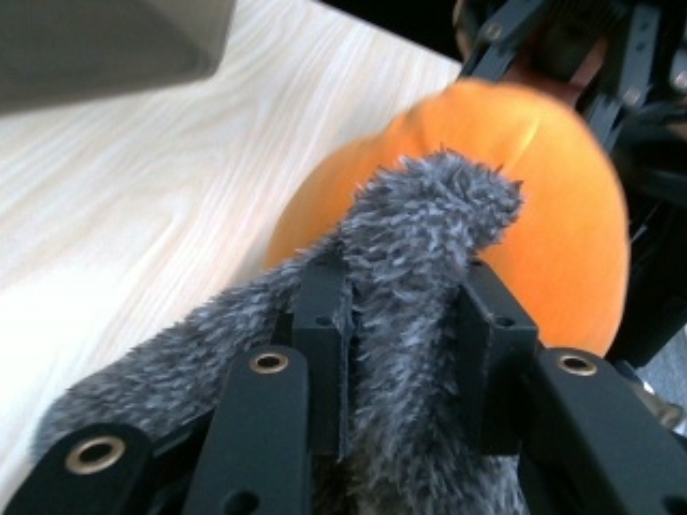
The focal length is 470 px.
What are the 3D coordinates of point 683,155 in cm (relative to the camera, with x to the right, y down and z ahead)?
(25.5, -7.6, 34.1)

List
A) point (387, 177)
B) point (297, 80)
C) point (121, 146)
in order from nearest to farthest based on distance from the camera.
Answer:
point (387, 177) → point (121, 146) → point (297, 80)

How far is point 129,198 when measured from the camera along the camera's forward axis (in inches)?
8.93

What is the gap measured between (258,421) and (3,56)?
0.809 feet

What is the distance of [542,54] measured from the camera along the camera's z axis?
22.3 centimetres

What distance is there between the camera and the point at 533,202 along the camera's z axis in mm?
121

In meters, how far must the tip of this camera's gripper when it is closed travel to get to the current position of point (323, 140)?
0.214

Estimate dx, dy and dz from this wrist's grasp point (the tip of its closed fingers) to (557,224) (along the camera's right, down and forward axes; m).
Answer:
(0.045, -0.016, 0.008)

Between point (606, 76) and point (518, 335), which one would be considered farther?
point (606, 76)

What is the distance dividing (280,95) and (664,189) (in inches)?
11.16

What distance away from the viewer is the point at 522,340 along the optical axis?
2.89 inches

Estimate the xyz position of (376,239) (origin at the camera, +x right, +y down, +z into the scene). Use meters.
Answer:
(0.007, -0.004, 0.094)

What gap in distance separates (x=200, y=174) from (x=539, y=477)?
0.227m

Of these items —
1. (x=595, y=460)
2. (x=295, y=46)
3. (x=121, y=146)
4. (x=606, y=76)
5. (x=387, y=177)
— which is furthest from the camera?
(x=295, y=46)

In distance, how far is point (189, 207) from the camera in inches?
9.26

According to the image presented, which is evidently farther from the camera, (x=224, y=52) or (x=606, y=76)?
(x=224, y=52)

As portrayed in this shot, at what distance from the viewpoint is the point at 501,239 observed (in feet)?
0.328

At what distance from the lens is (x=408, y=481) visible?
0.258 feet

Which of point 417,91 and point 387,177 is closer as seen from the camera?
point 387,177

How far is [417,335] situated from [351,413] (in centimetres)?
1.8

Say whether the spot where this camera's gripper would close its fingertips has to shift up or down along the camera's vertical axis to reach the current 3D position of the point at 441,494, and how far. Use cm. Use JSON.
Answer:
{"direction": "down", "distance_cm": 3.3}

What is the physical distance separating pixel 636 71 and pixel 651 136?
226mm

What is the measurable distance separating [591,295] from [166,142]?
0.229m

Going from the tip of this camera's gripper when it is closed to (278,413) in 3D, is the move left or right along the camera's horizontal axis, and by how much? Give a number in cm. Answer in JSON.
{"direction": "left", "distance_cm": 2.0}

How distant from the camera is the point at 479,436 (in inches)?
3.05

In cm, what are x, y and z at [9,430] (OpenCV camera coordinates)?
(-10.7, 5.5, 15.0)

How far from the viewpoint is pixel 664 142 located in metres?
0.346
